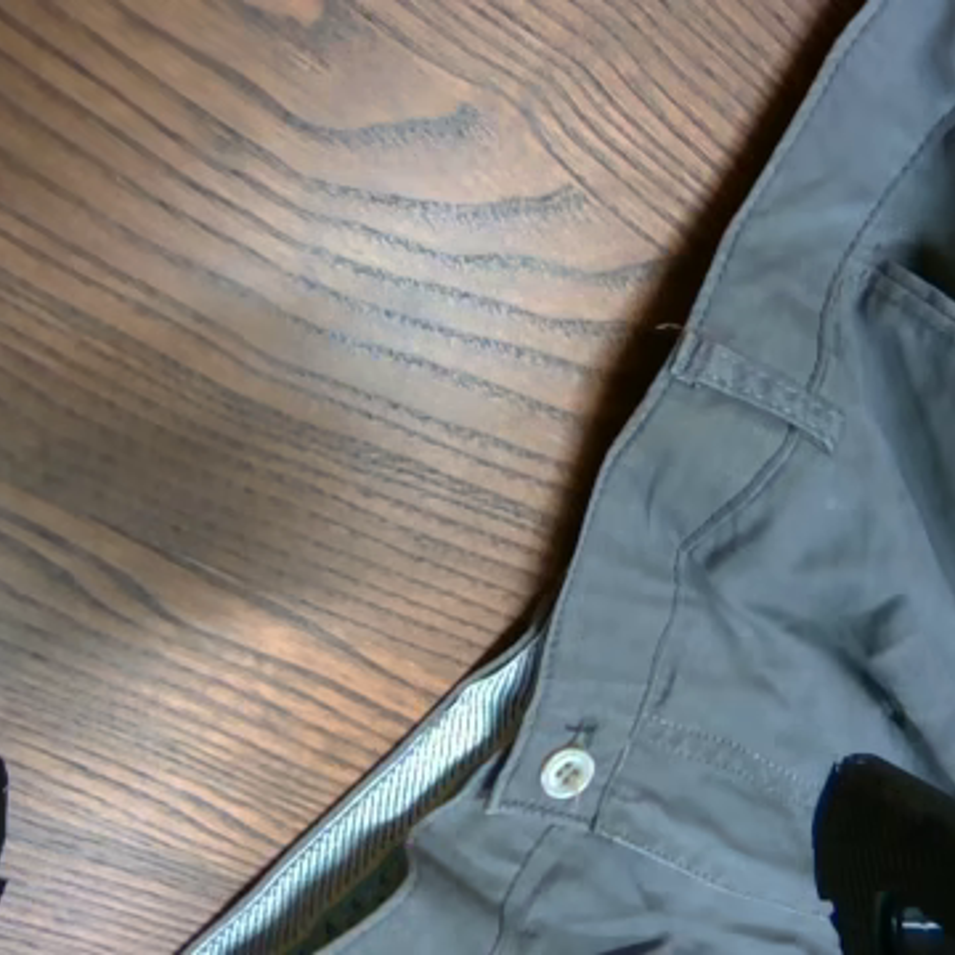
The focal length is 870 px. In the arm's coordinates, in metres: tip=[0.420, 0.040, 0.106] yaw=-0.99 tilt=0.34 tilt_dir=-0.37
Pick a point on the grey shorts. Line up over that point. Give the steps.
Grey shorts: pixel (919, 569)
Spot straight below the gripper: (276, 504)
Offset right in the picture ≈ 0.183 m
Offset up in the picture ≈ -0.031 m
Picture right, in the arm's axes = (cos(yaw), sin(yaw)) = (cos(-0.99), sin(-0.99)) = (0.549, -0.836)
Picture up, in the arm's axes = (-sin(yaw), cos(yaw)) = (0.836, 0.549)
Move = offset right × picture right + offset up × picture up = 0.183 × (0.549, -0.836) + (-0.031) × (0.836, 0.549) = (0.075, -0.170) m
New position = tip + move = (0.420, 0.040) + (0.075, -0.170) = (0.495, -0.130) m
Distance to move = √(0.075² + (-0.170)²) = 0.186 m
Already lined up (within 0.02 m)? 0.186 ≥ 0.02, so no
